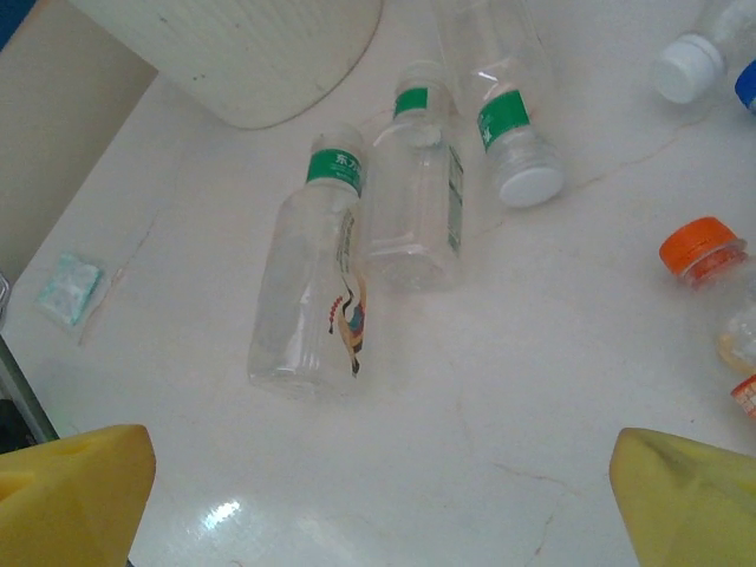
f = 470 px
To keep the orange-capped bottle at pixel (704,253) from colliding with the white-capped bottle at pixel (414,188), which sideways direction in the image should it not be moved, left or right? Left.
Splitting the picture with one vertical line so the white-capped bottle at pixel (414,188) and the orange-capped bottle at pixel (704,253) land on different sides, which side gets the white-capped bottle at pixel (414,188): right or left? Left.
